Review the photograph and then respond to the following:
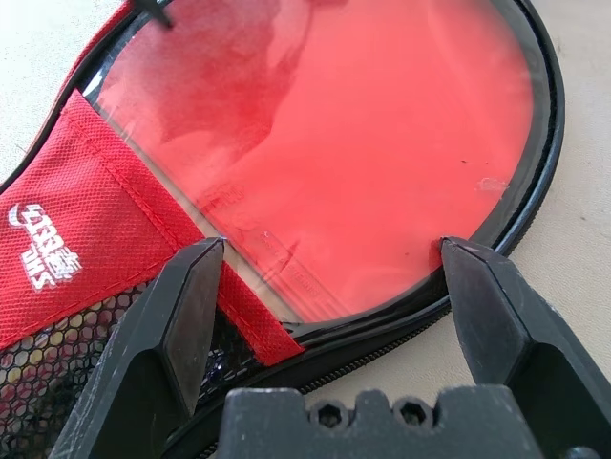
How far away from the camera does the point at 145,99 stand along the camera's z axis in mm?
148

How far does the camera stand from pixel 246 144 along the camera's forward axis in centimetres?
14.7

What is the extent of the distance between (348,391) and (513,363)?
57 millimetres

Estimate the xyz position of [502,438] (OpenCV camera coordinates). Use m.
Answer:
(0.030, 0.031, 0.055)

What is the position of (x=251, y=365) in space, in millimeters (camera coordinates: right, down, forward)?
(-15, 42, 117)

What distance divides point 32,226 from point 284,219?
3.40 inches

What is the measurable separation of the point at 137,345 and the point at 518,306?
0.08m

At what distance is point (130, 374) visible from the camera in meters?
0.07

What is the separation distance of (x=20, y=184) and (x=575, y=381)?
0.17 m

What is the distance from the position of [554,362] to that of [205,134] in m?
0.13

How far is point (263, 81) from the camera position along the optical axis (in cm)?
15.4

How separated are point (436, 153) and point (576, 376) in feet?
0.31

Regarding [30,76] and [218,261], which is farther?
[30,76]

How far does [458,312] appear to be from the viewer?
106 millimetres

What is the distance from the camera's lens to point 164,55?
0.15 m

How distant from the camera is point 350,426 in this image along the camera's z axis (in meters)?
0.06

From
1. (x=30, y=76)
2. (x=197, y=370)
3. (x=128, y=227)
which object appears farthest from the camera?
(x=30, y=76)

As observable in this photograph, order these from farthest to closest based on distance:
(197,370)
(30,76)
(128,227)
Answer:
(30,76) → (128,227) → (197,370)

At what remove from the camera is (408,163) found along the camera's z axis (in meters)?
0.14

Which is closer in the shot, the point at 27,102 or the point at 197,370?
the point at 197,370

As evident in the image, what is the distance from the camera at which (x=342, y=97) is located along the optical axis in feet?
0.50

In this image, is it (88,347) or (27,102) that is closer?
(88,347)

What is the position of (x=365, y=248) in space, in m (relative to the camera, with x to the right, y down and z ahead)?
(0.023, 0.007, 0.135)
